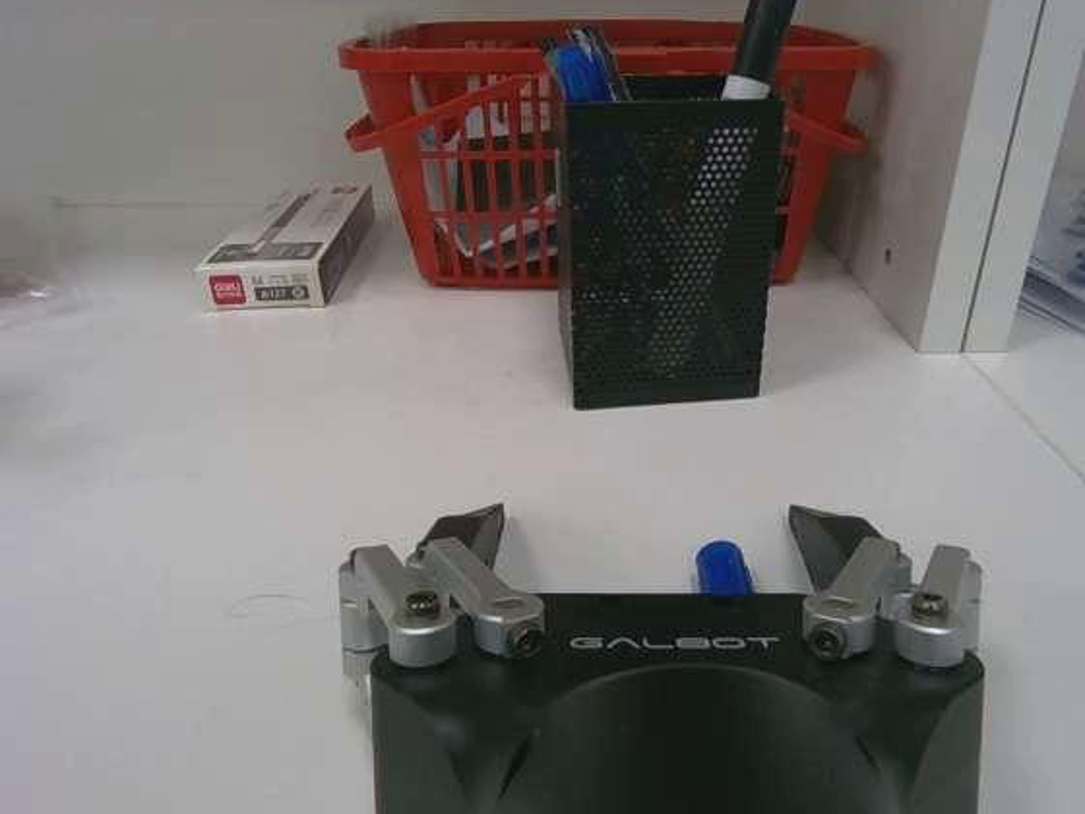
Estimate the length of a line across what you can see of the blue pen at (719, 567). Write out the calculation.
True span ~ 1.4 cm
Opposite edges: (694, 567), (748, 567)
Span in pixels = 748 - 694 = 54 px
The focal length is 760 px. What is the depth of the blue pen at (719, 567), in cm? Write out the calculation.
Distance = focal length * true span / span in pixels = 760 * 1.4 / 54 = 19.7 cm
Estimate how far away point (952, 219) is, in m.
0.297
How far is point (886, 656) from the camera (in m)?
0.126
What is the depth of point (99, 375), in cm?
30.6
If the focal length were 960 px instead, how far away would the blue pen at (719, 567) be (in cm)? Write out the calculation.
Distance = focal length * true span / span in pixels = 960 * 1.4 / 54 = 24.9 cm
